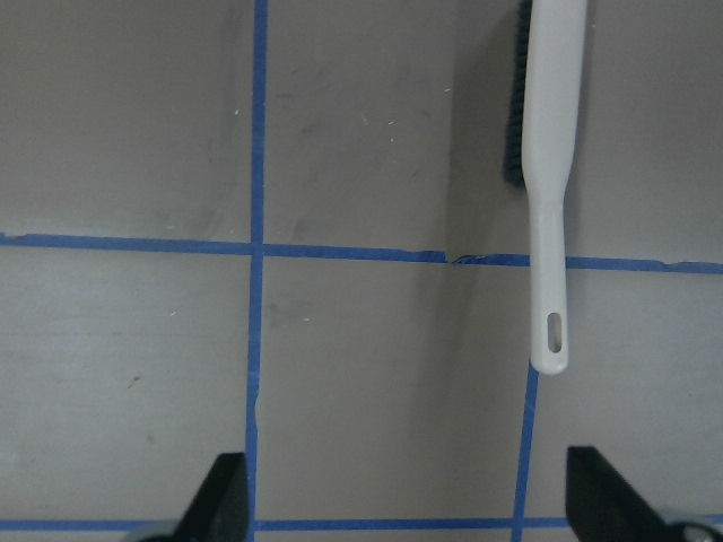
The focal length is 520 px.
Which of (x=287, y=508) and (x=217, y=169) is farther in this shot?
(x=287, y=508)

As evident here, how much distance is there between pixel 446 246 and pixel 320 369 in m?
0.146

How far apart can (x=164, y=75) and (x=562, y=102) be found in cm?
29.1

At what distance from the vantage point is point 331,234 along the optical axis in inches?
16.53

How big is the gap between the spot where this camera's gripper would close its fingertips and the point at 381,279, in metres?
0.273

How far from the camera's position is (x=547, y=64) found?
0.367 m

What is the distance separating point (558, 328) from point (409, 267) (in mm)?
126

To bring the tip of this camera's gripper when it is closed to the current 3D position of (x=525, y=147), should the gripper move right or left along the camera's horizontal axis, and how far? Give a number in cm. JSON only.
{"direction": "right", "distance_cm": 10.3}

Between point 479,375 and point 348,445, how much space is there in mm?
127

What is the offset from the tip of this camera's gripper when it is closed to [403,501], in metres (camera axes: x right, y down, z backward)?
(0.024, 0.143, -0.300)

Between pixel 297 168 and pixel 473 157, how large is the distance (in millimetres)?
141

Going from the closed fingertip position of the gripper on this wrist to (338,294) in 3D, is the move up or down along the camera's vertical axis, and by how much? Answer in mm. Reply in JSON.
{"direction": "up", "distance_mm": 40}

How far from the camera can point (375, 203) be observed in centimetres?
42.0

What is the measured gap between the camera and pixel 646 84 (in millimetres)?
425

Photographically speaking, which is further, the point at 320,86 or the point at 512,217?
the point at 512,217

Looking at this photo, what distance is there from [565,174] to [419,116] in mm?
119

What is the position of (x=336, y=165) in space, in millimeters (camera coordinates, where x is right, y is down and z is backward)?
(-21, -85, -412)

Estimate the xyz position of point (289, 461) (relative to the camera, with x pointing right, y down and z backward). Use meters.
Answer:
(-0.062, 0.160, -0.445)

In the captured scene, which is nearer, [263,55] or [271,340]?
[263,55]

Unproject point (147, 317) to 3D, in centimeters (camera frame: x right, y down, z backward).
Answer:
(-17.1, 3.6, -41.6)

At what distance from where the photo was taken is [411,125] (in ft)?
1.356

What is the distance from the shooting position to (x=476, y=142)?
1.377ft

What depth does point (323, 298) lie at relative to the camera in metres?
0.427

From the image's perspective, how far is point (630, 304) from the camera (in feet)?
1.484

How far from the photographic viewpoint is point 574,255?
44.1 centimetres
